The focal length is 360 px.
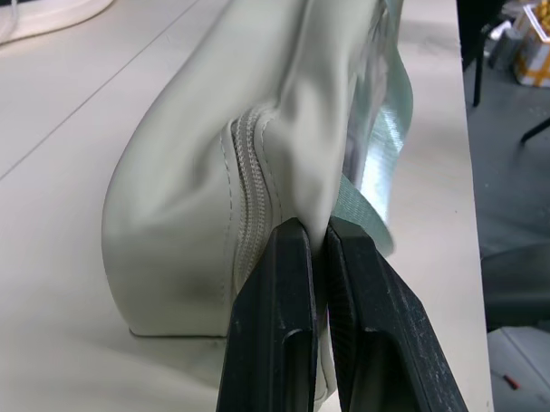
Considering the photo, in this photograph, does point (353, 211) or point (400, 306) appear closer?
point (400, 306)

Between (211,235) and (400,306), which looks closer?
(400,306)

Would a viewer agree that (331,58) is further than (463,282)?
No

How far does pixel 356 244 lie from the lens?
7.5 centimetres

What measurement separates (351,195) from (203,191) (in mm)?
47

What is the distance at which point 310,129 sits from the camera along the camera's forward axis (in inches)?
3.96

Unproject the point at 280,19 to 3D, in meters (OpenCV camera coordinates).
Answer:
(0.002, -0.077, 0.145)

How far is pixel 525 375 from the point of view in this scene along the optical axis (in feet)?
2.555

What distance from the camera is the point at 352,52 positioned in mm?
126

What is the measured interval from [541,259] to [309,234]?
0.464m

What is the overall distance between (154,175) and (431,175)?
25.5 cm

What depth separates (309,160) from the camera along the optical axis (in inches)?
3.63

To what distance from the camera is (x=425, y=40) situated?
470mm

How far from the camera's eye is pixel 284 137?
0.097m

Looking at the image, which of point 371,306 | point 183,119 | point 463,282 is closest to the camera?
point 371,306

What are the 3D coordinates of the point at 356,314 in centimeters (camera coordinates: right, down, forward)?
(1.4, 1.9, 6.2)

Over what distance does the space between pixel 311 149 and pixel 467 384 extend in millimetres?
177

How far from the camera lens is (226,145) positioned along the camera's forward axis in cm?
10.5

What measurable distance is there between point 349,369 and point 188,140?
8.5 centimetres

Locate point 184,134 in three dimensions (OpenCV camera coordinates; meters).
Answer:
(-0.030, -0.024, 0.119)

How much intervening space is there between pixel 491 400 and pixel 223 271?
176mm

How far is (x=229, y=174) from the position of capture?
0.338ft

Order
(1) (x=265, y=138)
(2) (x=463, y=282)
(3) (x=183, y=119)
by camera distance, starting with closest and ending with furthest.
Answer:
(1) (x=265, y=138)
(3) (x=183, y=119)
(2) (x=463, y=282)
